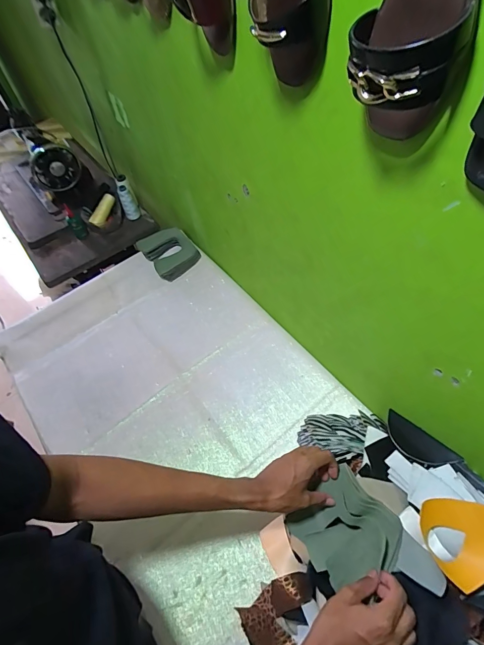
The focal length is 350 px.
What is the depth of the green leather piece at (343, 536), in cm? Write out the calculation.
Edge pixels: (318, 486), (395, 569)
Physical span ≈ 16.8 cm
Span in pixels = sqrt((395 - 318)^2 + (569 - 486)^2) = 113 px
Depth = focal length * physical span / span in pixels = 350 * 16.8 / 113 = 52.0 cm
